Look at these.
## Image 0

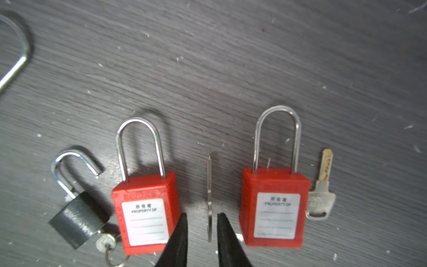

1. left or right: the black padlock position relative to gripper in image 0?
left
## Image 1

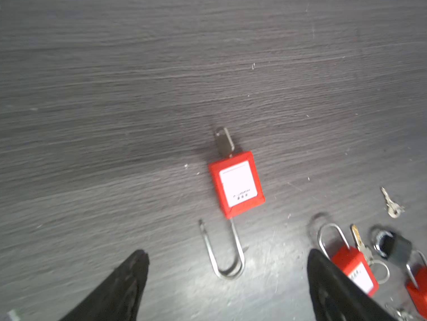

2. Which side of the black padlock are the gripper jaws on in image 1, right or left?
left
